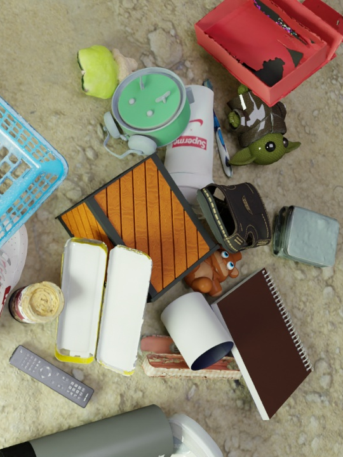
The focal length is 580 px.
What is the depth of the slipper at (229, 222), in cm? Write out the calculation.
Edges: (215, 183), (238, 252)
Real span across the view ≈ 11.8 cm
Apparent span = √((238 - 215)² + (252 - 183)²) = 73 px
Depth = focal length × real span / apparent span = 580 × 11.8 / 73 = 93.8 cm
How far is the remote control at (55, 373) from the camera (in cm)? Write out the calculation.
Edges: (13, 352), (90, 400)
Real span across the view ≈ 13.5 cm
Apparent span = √((90 - 13)² + (400 - 352)²) = 91 px
Depth = focal length × real span / apparent span = 580 × 13.5 / 91 = 86.0 cm
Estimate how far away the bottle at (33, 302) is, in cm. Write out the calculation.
Edges: (8, 303), (64, 303)
Real span across the view ≈ 7.9 cm
Apparent span = 64 - 8 = 56 px
Depth = focal length × real span / apparent span = 580 × 7.9 / 56 = 81.8 cm
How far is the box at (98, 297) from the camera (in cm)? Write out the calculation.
Edges: (104, 242), (83, 363)
Real span across the view ≈ 17.5 cm
Apparent span = √((104 - 83)² + (363 - 242)²) = 123 px
Depth = focal length × real span / apparent span = 580 × 17.5 / 123 = 82.5 cm
